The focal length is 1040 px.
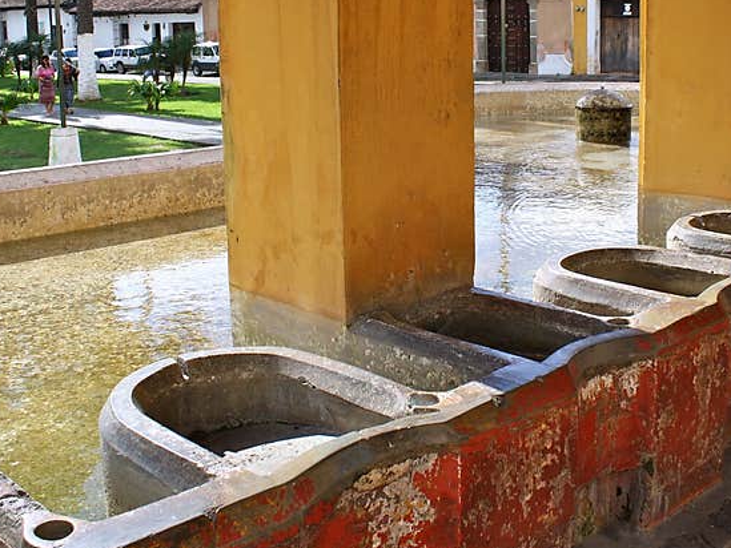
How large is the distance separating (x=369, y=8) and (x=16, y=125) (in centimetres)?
1340

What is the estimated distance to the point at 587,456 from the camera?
3.17 metres

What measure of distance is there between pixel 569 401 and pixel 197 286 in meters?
4.70

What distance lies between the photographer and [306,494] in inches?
92.5

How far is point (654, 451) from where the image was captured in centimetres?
345

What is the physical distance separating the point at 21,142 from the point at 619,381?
12369mm

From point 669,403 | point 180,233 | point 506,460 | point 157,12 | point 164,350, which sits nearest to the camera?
point 506,460

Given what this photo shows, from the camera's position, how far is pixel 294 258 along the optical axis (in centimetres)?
477

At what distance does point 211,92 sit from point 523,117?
862 centimetres

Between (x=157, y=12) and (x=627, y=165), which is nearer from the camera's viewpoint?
(x=627, y=165)

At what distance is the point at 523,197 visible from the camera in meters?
10.1

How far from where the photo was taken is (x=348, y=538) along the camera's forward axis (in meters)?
2.48

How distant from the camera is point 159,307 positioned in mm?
6825

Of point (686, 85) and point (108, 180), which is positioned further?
point (108, 180)

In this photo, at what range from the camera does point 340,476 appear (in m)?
2.44

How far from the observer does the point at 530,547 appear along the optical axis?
9.86 ft

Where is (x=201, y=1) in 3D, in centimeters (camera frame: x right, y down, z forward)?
(-598, -994, 3778)

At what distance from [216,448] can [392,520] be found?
56.8 inches

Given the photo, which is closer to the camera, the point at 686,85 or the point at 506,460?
the point at 506,460

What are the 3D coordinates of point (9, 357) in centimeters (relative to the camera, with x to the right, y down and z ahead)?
(-198, 46, 594)

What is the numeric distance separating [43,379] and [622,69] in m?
25.5

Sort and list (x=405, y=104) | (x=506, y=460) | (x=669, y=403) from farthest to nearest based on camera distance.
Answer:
(x=405, y=104) → (x=669, y=403) → (x=506, y=460)

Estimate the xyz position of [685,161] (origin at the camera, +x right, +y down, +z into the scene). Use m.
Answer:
(2.30, -0.81, 7.35)
